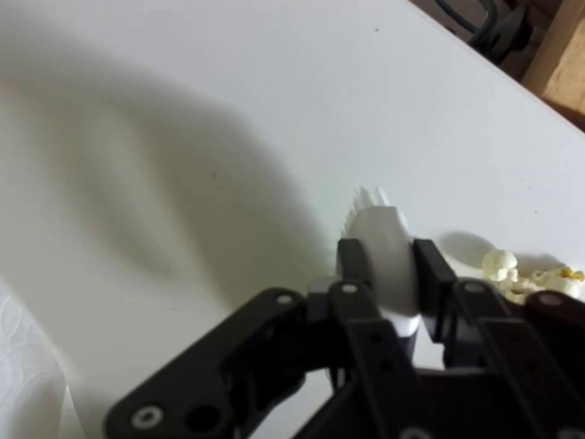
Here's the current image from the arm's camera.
(1) How much further from the camera does the surface at x=61, y=403 appear to be than the surface at x=163, y=376 (inches)? Tell me briefly.
Solution: Approximately 7.0 inches.
(2) Say which is more distant from the camera: the surface at x=39, y=321 or the surface at x=366, y=61. Answer in a sentence.
Solution: The surface at x=39, y=321 sits farther back.
(3) For this image, determine the depth of the surface at x=68, y=125. [inches] Answer in a sentence.
Solution: The camera is 9.4 inches from the surface at x=68, y=125.
